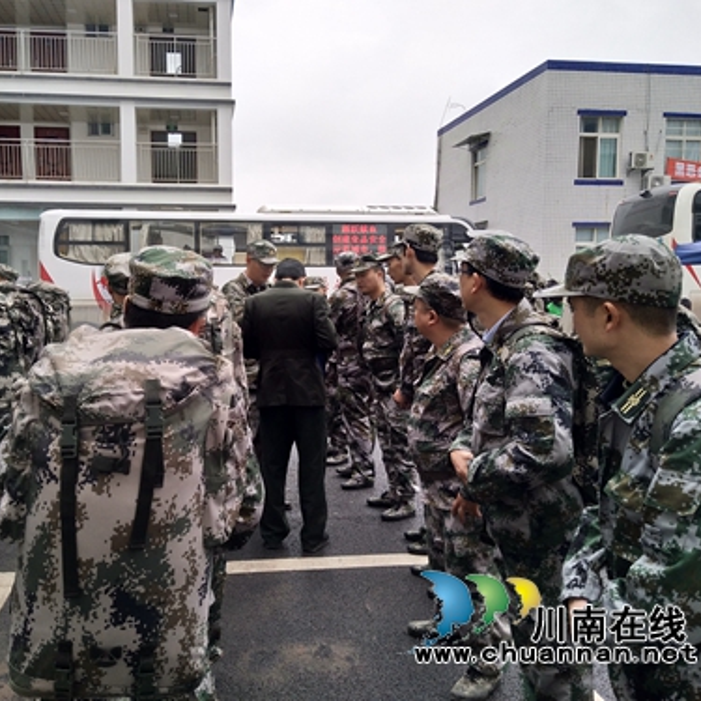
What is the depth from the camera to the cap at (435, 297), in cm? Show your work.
Edges: (412, 286), (464, 322)
Real size parallel to the image plane ≈ 28.5 cm
Apparent size = √((464 - 412)² + (322 - 286)²) = 63 px
Focal length ≈ 700 px
Depth = focal length × real size / apparent size = 700 × 28.5 / 63 = 316.7 cm
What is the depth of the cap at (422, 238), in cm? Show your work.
Edges: (401, 238), (442, 238)
Real size parallel to the image plane ≈ 22.3 cm
Apparent size = 442 - 401 = 41 px
Depth = focal length × real size / apparent size = 700 × 22.3 / 41 = 380.7 cm
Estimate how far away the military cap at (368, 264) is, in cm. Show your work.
Edges: (352, 269), (381, 264)
Real size parallel to the image plane ≈ 19.1 cm
Apparent size = √((381 - 352)² + (269 - 264)²) = 29 px
Depth = focal length × real size / apparent size = 700 × 19.1 / 29 = 461.0 cm
